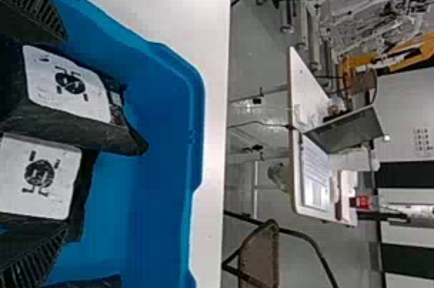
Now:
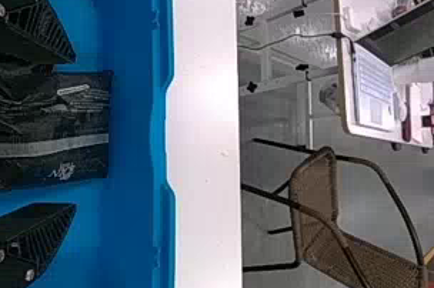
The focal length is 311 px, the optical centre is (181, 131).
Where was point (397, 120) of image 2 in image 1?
[332, 201]
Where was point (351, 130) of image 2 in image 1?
[298, 210]
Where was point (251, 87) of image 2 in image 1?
hidden
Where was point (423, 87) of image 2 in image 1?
[350, 173]
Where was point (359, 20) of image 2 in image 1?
[305, 115]
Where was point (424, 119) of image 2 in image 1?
[351, 200]
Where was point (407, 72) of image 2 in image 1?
[339, 160]
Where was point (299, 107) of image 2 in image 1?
[246, 177]
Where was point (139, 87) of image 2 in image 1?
[171, 188]
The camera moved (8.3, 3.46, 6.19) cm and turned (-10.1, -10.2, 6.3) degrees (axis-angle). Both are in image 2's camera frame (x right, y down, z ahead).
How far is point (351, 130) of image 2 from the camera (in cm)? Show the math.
In image 1: (298, 210)
Lens distortion: small
Corrected for the turn = (298, 210) rotated by (10.1, 10.2, -6.3) degrees = (368, 141)
Disparity in x = 368 - 351 = 17 px
Pixels from centre = 368 - 181 = 187 px
Depth = (focal length × move right - pixels from centre × move ahead) / disparity = (311 × 8.3 - 187 × 6.19) / 17 = (2581.3 - 1157.53) / 17 = 1423.77 / 17 = 83.8 cm
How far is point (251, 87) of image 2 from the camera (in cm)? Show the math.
In image 1: hidden, so can't triangulate
Depth by eye ≈ 117.3 cm
